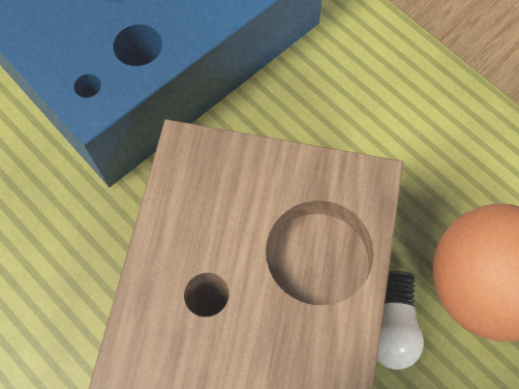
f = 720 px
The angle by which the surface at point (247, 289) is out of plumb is 90°.
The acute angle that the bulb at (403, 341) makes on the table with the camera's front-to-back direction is 10°.
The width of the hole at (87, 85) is 0.01 m.
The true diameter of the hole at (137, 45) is 0.02 m.
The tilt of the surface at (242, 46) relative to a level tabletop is 90°.
